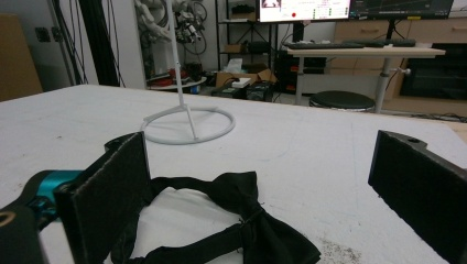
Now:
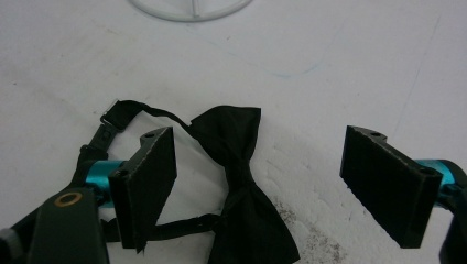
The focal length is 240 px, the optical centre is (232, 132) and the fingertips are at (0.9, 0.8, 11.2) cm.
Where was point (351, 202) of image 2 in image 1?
[347, 219]
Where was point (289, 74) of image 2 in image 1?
[268, 158]
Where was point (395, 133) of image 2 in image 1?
[356, 176]
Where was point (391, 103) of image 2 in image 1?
[345, 163]
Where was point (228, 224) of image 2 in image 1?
[252, 235]
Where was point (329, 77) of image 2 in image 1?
[297, 156]
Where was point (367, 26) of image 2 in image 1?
[310, 131]
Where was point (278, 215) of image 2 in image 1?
[291, 228]
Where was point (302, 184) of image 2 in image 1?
[303, 215]
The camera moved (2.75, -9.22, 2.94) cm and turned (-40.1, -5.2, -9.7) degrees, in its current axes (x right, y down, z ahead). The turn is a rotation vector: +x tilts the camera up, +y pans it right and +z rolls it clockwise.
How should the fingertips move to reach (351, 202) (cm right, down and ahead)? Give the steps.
Match in image 1: (347, 219)
Lens distortion: small
Without the rotation = (347, 219) rotated by (40.1, 5.2, 9.7) degrees = (370, 66)
Parallax in y = 66 − 202 = -136 px
Pixels from centre = 66 − 132 = -66 px
Depth = (focal length × move down − pixels from centre × move ahead) ÷ parallax = (240 × (-9.22) − (-66) × 2.94) ÷ (-136) = (-2212.8 − (-194.04)) ÷ (-136) = -2018.76 ÷ (-136) = 14.8 cm
Right of the camera = (x − centre x) × depth ÷ focal length = (351 − 232) × 14.8 ÷ 240 = 7.3 cm
Down from the camera = (y − centre y) × depth ÷ focal length = (202 − 132) × 14.8 ÷ 240 = 4.3 cm
From the fingertips = (right, down, depth) − fingertips = (7.3, 4.3, 14.8) − (0.9, 0.8, 11.2) = (6.4, 3.5, 3.6) cm
Between the fingers? no
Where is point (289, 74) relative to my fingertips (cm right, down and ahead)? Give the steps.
Match in image 1: (268, 158)
Lens distortion: small
Without the rotation = (268, 158) rotated by (40.1, 5.2, 9.7) degrees = (311, -20)
Parallax in y = -20 − 74 = -94 px
Pixels from centre = -20 − 132 = -152 px
Depth = (focal length × move down − pixels from centre × move ahead) ÷ parallax = (240 × (-9.22) − (-152) × 2.94) ÷ (-94) = (-2212.8 − (-446.88)) ÷ (-94) = -1765.92 ÷ (-94) = 18.8 cm
Right of the camera = (x − centre x) × depth ÷ focal length = (289 − 232) × 18.8 ÷ 240 = 4.5 cm
Down from the camera = (y − centre y) × depth ÷ focal length = (74 − 132) × 18.8 ÷ 240 = -4.5 cm
From the fingertips = (right, down, depth) − fingertips = (4.5, -4.5, 18.8) − (0.9, 0.8, 11.2) = (3.6, -5.3, 7.6) cm
Between the fingers? no
